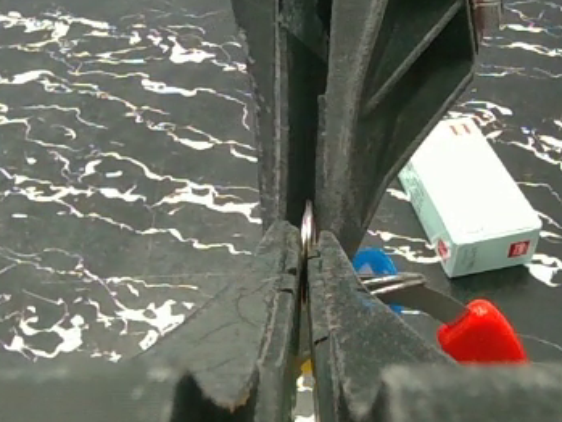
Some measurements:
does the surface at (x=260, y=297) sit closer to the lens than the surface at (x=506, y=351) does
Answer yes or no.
Yes.

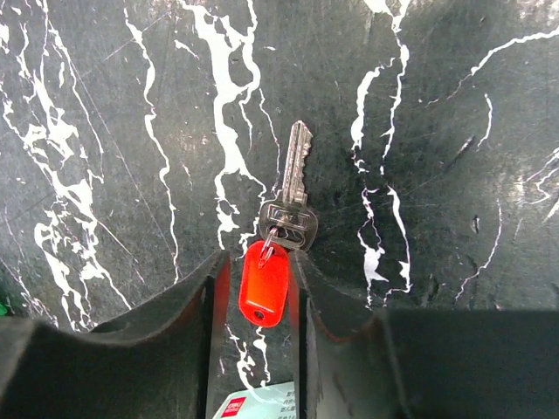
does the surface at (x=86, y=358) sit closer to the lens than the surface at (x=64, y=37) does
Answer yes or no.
Yes.

